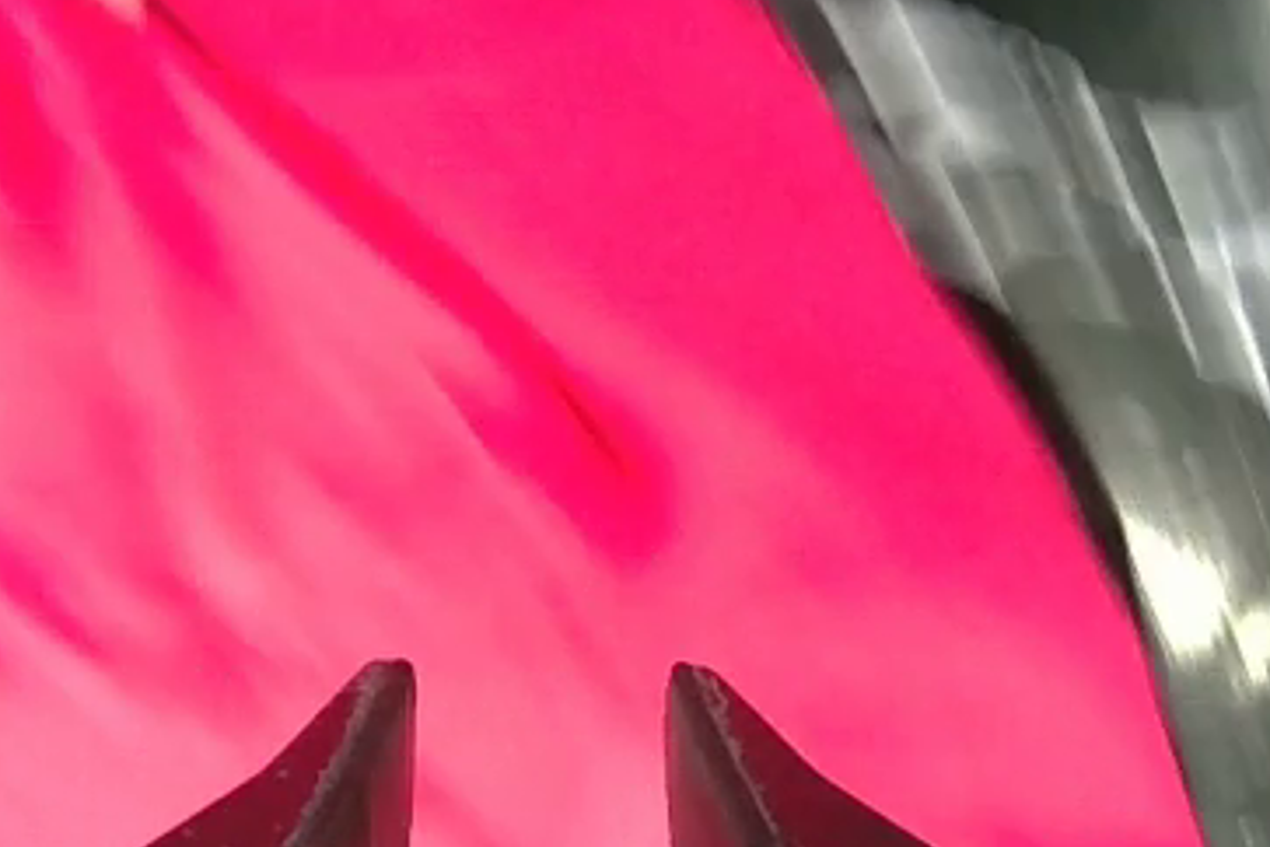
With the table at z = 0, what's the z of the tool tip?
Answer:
9.8 cm
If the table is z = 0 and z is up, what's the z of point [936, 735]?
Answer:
0.0 cm
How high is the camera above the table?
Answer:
20.3 cm
